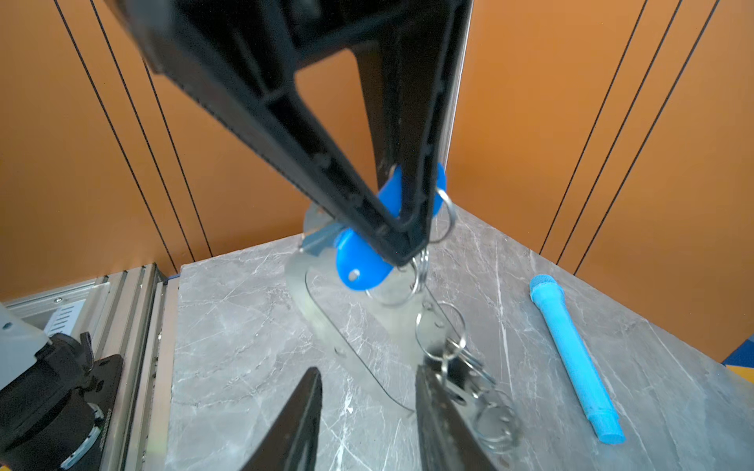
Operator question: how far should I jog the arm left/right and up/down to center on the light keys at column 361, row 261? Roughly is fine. left: 0 centimetres, then up: 4 centimetres
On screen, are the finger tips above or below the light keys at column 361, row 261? below
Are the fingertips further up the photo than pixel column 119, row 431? yes
